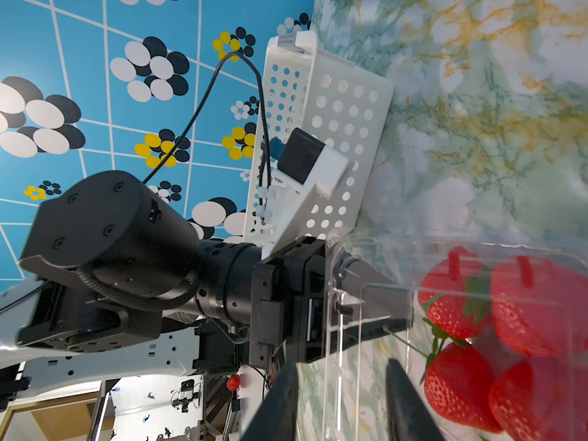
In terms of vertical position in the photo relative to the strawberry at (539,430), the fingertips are further up.
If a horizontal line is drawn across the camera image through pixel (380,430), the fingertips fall above it.
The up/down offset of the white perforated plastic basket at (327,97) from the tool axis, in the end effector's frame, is 7 cm up.
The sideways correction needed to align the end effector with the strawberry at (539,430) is 8 cm right.
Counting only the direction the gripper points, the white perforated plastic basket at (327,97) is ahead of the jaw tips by 19 cm.
